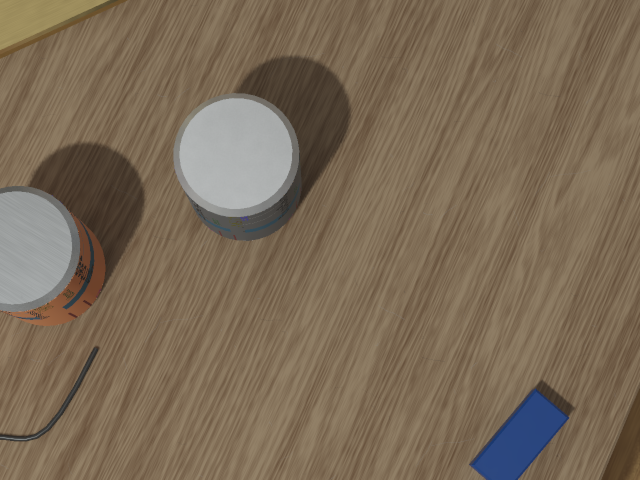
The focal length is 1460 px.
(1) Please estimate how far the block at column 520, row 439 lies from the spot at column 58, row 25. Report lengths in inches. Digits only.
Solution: 15.9
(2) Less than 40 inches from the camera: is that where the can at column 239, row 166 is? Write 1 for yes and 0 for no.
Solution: 1
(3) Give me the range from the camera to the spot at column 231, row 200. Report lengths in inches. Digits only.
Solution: 33.4
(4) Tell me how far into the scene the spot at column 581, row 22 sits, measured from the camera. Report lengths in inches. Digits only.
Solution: 38.5
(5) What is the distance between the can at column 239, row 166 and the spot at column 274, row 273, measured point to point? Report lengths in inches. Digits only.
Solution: 4.8
